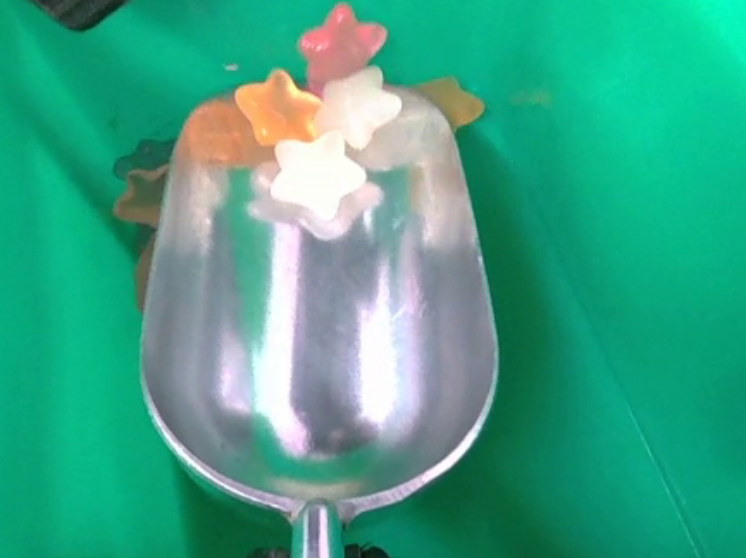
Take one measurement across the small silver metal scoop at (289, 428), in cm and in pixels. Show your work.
Actual size ≈ 4.7 cm
Endpoints: (164, 438), (487, 413)
Size in pixels = √((487 - 164)² + (438 - 413)²) = 324 px
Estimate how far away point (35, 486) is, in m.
0.09
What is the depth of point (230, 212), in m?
0.13
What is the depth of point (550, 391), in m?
0.15
